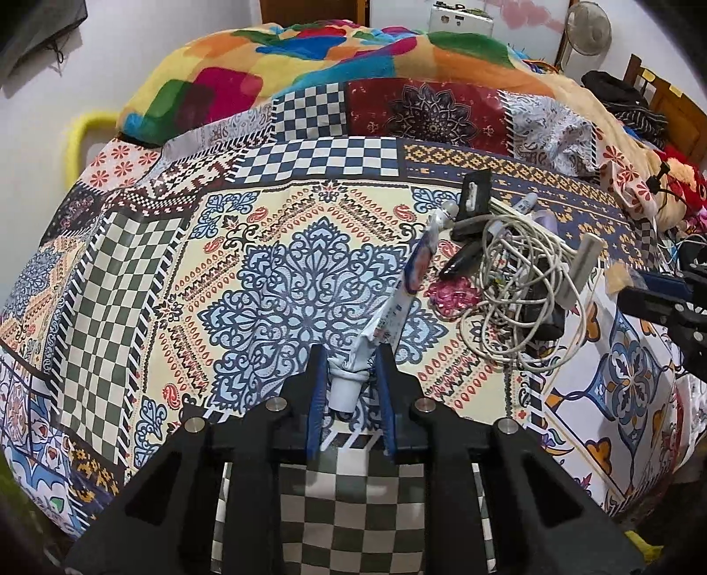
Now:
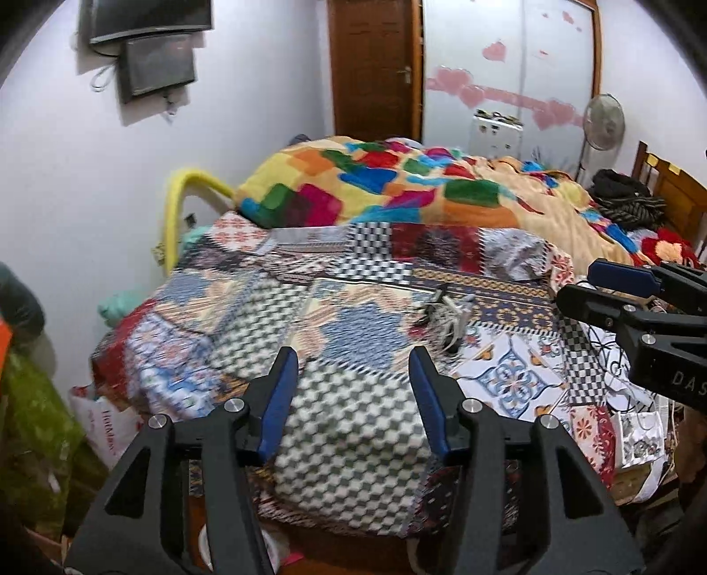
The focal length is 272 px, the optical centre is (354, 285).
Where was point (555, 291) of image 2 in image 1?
[621, 197]
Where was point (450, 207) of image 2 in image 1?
[444, 57]
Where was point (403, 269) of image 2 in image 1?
[380, 147]
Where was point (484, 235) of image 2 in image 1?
[508, 101]
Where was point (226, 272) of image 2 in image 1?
[82, 229]
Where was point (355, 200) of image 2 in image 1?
[282, 71]
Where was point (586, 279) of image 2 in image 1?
[646, 186]
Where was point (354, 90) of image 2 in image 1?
out of view
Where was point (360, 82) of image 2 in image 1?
out of view
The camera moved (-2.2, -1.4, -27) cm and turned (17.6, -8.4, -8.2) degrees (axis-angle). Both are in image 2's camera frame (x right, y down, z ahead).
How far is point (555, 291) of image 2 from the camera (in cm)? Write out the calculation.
Match in image 1: (621, 197)
Lens distortion: too large to triangulate
Depth ≈ 44.0 cm
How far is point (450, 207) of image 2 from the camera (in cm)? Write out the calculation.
Match in image 1: (444, 57)
Lens distortion: too large to triangulate
Depth ≈ 56.4 cm
